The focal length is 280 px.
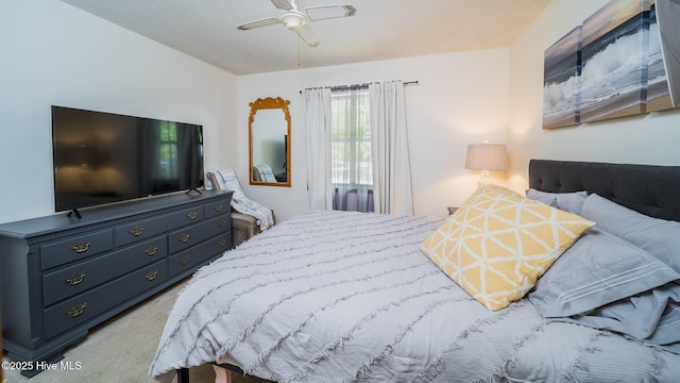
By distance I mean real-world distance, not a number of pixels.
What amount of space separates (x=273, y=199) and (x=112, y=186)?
6.88ft

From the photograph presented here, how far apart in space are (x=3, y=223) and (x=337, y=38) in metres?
3.08

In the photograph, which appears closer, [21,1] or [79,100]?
[21,1]

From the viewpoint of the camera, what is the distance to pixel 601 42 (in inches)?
64.8

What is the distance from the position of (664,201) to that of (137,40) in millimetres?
4063

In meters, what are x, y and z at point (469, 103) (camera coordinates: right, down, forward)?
(1.54, -1.04, 3.34)

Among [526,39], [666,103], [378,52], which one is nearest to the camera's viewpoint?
[666,103]

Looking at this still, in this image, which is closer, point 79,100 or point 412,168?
point 79,100

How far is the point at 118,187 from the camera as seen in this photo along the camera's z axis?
243 centimetres

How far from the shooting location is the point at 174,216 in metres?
2.68

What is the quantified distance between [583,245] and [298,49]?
3.18 meters

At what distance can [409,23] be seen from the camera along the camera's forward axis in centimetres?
261

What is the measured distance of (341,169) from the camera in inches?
150

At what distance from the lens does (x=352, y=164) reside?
3.76 meters

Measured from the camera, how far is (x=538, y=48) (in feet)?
8.18

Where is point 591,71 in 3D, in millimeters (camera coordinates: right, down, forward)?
(1563, -744, 1744)

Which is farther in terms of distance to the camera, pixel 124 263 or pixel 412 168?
pixel 412 168

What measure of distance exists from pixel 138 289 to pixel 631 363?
9.79ft

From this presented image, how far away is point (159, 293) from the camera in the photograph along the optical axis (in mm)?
2635

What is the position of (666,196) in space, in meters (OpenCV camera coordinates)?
(1.35, 0.02, 1.16)

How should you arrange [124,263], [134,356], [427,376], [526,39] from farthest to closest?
[526,39] → [124,263] → [134,356] → [427,376]

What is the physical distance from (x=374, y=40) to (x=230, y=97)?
2.31m

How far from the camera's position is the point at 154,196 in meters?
3.00
